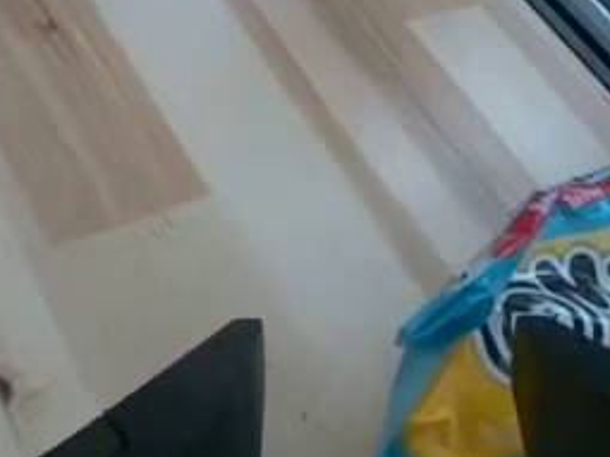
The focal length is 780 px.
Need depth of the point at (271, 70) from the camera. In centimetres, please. It's about 20.5 cm away.
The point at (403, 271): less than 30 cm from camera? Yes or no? yes
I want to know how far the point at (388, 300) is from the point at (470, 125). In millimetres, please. About 67 mm, straight-line.
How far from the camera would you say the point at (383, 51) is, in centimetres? About 22.3 cm.
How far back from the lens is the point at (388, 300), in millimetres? 175 mm, roughly.
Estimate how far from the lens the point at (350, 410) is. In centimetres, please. 15.7 cm or so.
